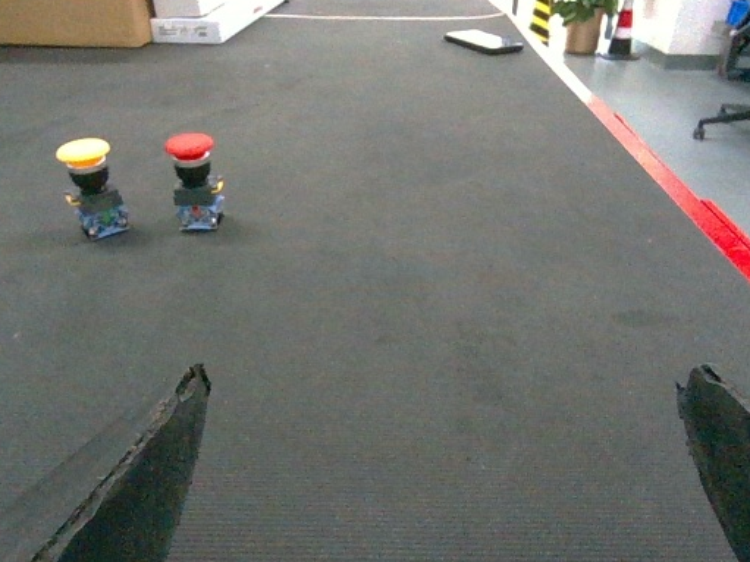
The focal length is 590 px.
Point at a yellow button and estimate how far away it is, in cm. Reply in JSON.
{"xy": [85, 151], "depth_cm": 46.2}
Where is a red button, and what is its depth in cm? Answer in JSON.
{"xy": [187, 147], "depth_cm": 47.4}
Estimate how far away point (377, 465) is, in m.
0.306
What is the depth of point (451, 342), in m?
0.388
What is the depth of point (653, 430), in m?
0.327
